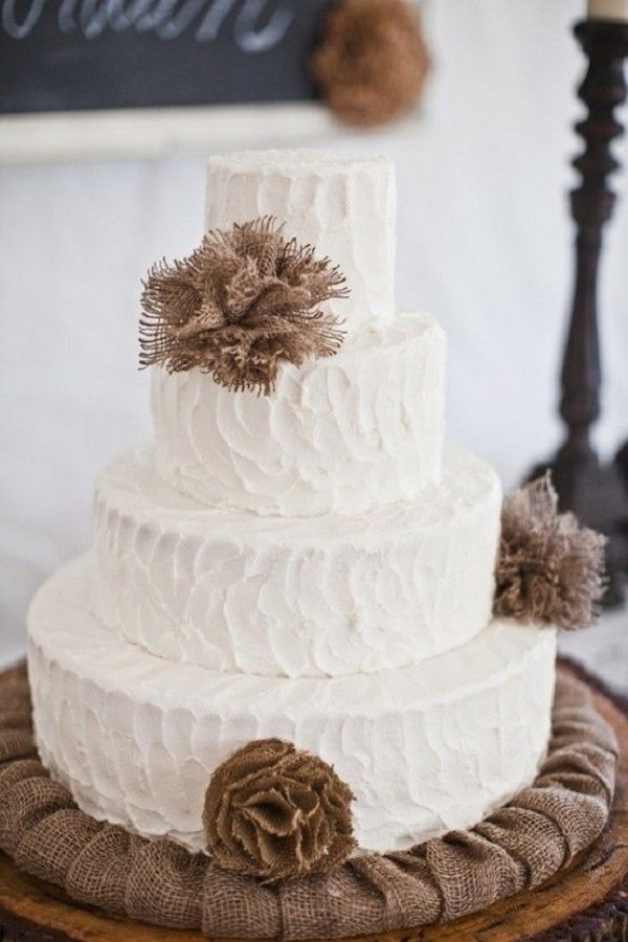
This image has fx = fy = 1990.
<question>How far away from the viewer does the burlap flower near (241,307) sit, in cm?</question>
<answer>128.7</answer>
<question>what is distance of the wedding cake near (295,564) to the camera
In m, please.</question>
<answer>1.326</answer>
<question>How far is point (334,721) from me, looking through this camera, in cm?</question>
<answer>131.3</answer>
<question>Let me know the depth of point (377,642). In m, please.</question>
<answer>1.355</answer>
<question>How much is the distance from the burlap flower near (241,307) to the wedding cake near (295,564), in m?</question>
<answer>0.176</answer>
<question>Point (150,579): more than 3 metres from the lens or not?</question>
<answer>no</answer>
